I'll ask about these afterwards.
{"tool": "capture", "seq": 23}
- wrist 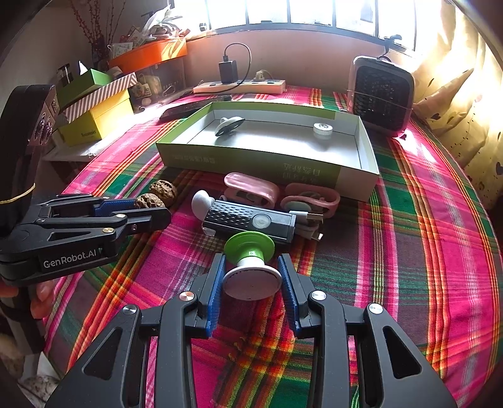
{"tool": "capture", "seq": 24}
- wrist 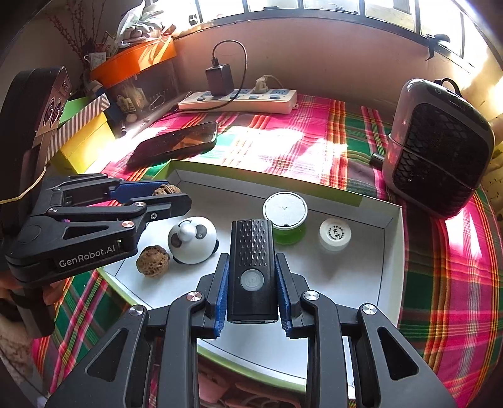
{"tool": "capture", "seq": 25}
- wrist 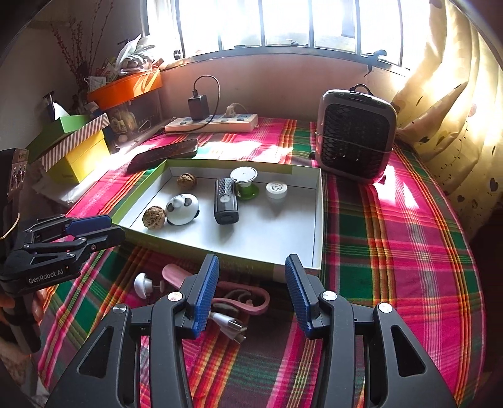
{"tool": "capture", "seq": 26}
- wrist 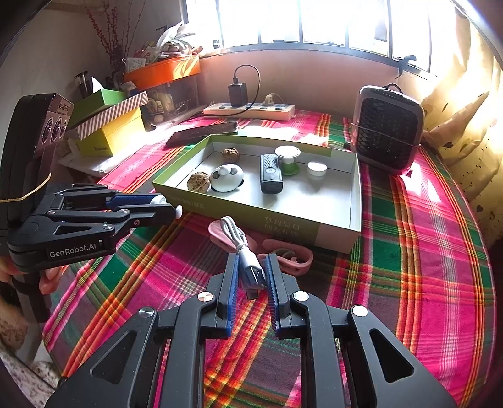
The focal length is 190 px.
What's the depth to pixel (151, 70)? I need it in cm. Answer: 42.4
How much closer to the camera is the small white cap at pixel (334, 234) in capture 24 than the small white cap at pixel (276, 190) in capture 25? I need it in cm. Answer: 9.5
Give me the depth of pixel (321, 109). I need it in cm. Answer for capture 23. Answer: 24.1
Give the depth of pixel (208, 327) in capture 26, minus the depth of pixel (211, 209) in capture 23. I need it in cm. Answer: -7.9
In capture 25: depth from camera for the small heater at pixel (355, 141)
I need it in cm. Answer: 22.3
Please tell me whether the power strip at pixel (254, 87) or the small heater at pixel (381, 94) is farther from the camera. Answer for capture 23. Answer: power strip
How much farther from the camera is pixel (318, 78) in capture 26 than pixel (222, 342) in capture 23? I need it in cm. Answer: 35.1
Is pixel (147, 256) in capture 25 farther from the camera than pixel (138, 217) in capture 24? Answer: yes
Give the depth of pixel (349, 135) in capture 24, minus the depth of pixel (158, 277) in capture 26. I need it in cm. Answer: 8.2
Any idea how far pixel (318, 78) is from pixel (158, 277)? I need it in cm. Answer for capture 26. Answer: 61.8
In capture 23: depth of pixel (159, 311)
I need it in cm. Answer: 7.2
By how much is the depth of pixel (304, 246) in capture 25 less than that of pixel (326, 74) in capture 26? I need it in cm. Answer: 24.0
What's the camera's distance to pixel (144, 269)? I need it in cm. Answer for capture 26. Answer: 17.7
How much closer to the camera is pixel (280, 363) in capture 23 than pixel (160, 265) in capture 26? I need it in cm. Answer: 9.1
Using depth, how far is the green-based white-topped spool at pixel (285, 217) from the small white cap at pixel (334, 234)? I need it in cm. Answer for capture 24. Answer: 4.2
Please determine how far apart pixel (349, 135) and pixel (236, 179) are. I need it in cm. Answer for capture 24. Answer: 19.6
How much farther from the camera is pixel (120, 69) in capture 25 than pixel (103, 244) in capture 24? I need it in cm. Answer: 27.9
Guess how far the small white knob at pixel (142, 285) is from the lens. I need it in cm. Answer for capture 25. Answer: 15.1
